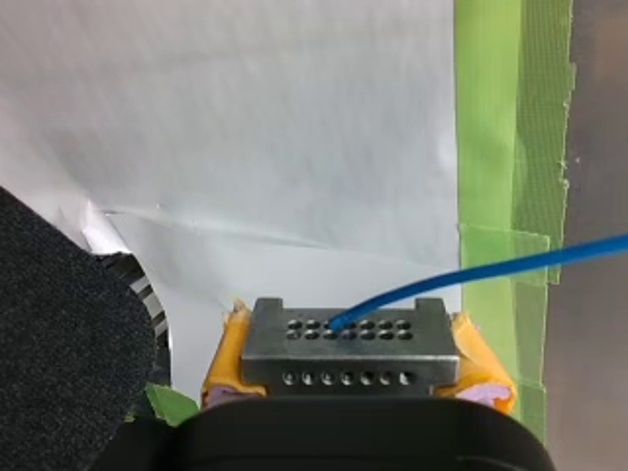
Estimate depth: the spot at pixel x=464, y=79. Measure in cm. No need to be exact.
23
Where along the depth axis is the white sheet at x=263, y=118, counting from the camera, in cm? No need to be exact.
30
For my depth test, please say which of the spot at pixel x=607, y=110 and the spot at pixel x=120, y=267 is the farther object.
spot at pixel x=120, y=267
Let me check the distance from the white sheet at x=263, y=118 to the spot at pixel x=163, y=318. Measure in cm. No need to be exact.
25
Along the optical axis, what's the offset from the spot at pixel x=89, y=130 to the spot at pixel x=163, y=318, in cm? No need to be exact.
10
need distance the spot at pixel x=458, y=189 to the spot at pixel x=464, y=79
Measure in cm. No need to be exact.
5
